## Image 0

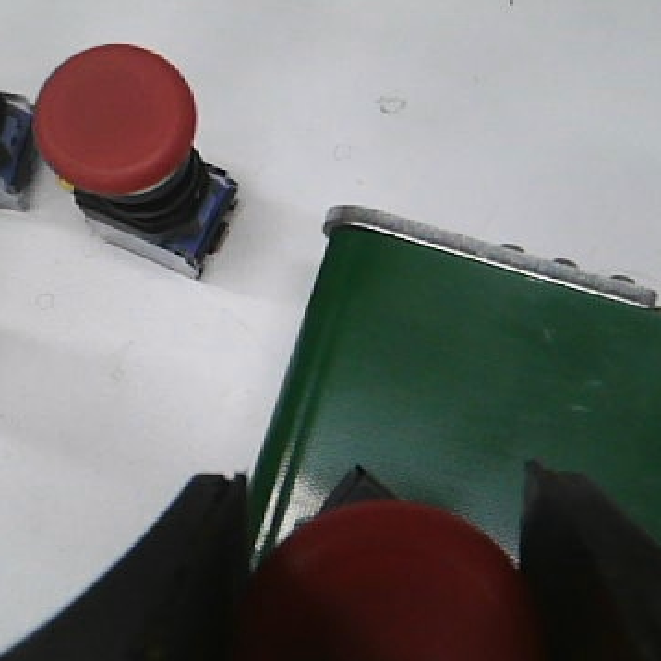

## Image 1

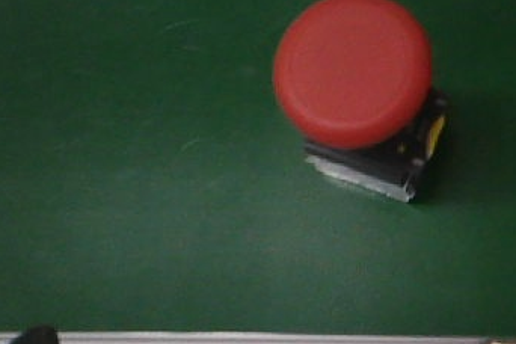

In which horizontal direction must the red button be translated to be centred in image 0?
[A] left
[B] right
B
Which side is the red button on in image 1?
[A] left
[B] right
B
